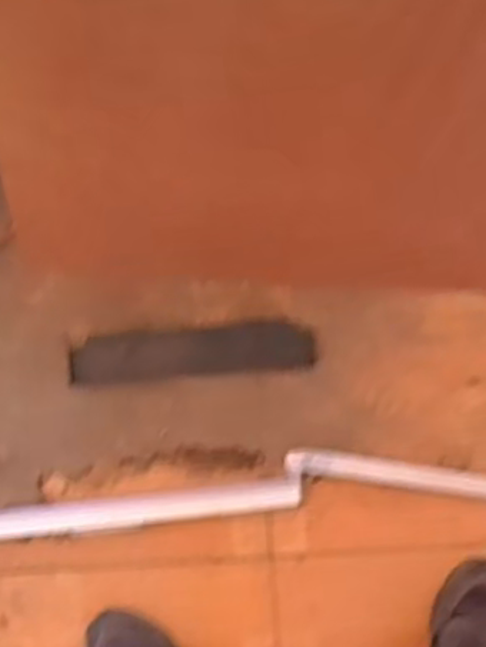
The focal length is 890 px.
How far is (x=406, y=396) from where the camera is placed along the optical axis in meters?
1.119

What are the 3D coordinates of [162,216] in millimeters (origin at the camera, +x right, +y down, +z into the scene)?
(-96, -126, 1046)

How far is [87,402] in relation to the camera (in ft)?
3.664

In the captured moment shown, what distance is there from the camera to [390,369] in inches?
43.90

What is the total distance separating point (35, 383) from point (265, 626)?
0.423m

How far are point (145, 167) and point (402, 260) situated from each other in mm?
320

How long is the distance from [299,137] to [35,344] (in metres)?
0.429

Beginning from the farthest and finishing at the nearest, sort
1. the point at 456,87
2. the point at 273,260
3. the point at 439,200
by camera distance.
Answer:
the point at 273,260
the point at 439,200
the point at 456,87

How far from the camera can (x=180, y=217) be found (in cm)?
104.8

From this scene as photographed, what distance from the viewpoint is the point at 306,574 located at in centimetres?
111.1

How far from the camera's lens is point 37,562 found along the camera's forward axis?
1.115 m

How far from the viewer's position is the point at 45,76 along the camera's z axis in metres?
0.857

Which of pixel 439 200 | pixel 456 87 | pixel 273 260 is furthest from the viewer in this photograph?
pixel 273 260

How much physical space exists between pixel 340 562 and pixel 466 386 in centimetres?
27.1

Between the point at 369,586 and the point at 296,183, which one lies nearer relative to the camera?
the point at 296,183

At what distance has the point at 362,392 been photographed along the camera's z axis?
3.666ft

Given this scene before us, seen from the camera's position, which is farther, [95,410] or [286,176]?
[95,410]

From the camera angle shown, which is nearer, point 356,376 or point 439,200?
point 439,200

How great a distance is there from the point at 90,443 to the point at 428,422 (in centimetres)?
42.7

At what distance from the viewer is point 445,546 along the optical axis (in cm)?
113.5

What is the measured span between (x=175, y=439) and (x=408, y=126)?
1.589ft

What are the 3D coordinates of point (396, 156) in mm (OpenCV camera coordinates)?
(159, -173, 936)

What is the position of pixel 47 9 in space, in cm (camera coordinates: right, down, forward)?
(-17.4, -28.0, 79.0)
